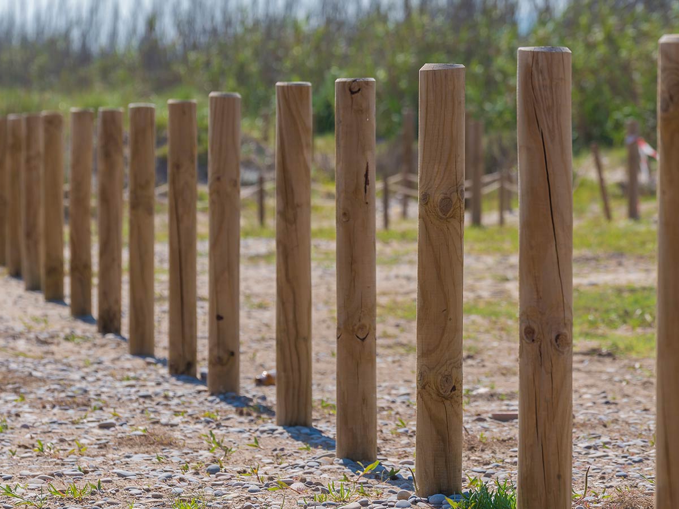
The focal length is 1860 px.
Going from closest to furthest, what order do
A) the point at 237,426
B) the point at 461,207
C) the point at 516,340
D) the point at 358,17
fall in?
the point at 461,207, the point at 237,426, the point at 516,340, the point at 358,17

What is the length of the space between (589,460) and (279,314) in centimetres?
158

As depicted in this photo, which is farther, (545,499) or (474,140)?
(474,140)

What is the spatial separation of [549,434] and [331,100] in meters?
39.8

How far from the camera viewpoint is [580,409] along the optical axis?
9350 millimetres

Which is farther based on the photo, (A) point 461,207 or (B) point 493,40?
(B) point 493,40

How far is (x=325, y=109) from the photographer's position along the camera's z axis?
4538 centimetres

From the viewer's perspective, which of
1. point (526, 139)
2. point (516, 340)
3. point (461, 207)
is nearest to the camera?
point (526, 139)

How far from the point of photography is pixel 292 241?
8.14 meters

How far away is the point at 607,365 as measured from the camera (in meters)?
11.5

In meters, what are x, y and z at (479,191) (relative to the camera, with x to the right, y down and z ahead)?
(2.13, -0.95, 28.16)

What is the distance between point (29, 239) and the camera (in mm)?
15647

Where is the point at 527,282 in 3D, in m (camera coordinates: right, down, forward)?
(0.54, 0.08, 5.39)

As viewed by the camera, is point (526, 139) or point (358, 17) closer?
point (526, 139)

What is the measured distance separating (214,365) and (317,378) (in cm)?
138

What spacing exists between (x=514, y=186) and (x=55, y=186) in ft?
60.4

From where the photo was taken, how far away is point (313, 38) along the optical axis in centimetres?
5166

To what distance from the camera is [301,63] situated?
164 feet

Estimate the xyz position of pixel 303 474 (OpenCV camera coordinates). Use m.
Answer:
(-0.14, 0.83, 6.96)

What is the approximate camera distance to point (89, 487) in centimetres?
661

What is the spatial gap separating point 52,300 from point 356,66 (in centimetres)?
3372

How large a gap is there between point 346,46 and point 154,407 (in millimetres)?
46780

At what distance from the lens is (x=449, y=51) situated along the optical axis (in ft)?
159
